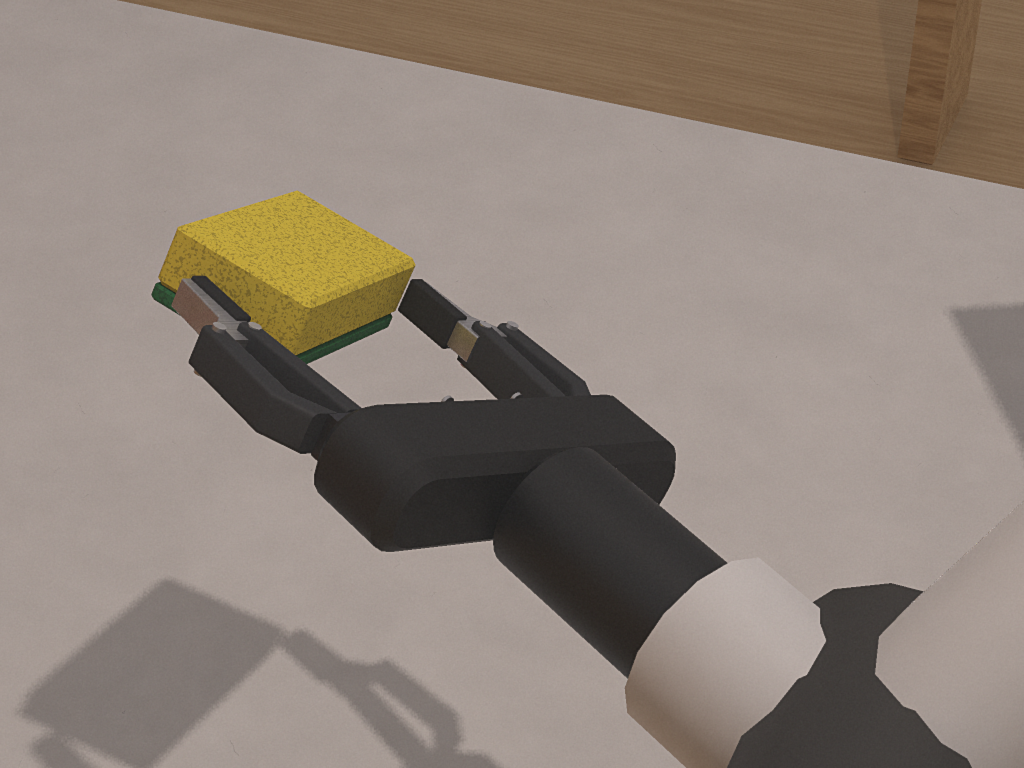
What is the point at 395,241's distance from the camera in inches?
50.05

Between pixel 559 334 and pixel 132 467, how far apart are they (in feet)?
0.792

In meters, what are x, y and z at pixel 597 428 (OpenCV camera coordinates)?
(0.028, 0.015, 0.744)

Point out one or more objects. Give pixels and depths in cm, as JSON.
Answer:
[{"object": "sponge", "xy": [293, 272], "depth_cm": 76.1}]

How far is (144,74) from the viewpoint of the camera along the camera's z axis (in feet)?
4.674

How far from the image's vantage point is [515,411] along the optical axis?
2.390ft

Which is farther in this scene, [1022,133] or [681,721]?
[1022,133]

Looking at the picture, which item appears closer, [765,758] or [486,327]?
[765,758]

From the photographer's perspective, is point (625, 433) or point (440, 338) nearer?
point (625, 433)

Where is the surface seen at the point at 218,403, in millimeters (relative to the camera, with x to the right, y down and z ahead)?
(-149, 10, 1146)

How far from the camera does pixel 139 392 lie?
1.152 meters

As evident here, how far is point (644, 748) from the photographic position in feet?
3.128

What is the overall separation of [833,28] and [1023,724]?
274.6cm

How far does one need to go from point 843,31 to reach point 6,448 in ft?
7.642

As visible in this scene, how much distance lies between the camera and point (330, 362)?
1176mm

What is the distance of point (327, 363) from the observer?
1.175 metres

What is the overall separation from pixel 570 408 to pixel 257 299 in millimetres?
110

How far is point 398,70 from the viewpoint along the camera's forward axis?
4.706ft
